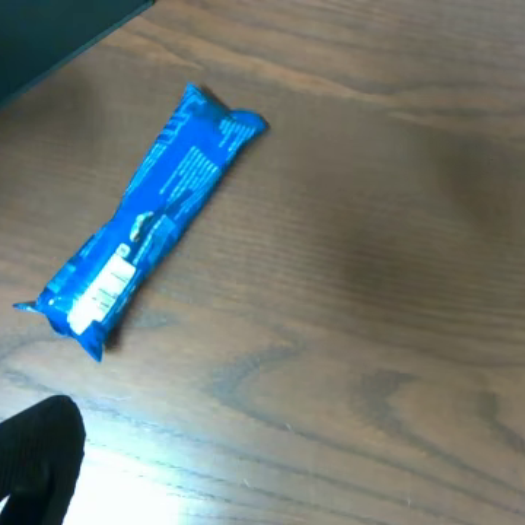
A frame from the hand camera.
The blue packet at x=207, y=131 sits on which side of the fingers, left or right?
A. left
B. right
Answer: A. left
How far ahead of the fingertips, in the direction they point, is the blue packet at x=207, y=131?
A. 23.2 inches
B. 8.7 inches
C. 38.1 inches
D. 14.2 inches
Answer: B. 8.7 inches
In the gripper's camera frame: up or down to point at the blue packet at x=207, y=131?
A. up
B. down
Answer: A. up
